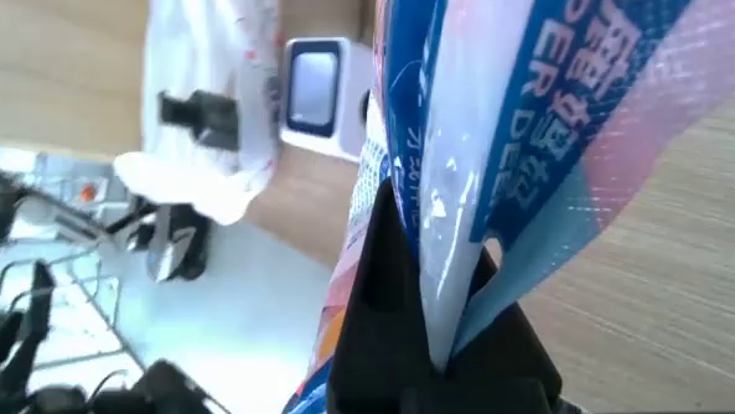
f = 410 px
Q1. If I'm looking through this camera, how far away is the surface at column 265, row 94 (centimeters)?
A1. 49.7 centimeters

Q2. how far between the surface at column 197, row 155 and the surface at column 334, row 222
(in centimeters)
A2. 22.2 centimeters

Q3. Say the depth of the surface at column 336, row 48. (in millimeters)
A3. 389 millimeters

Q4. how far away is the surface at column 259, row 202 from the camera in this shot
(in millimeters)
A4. 572 millimeters

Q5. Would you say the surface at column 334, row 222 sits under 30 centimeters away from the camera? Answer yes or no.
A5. no

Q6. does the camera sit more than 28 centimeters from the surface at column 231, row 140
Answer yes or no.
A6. yes

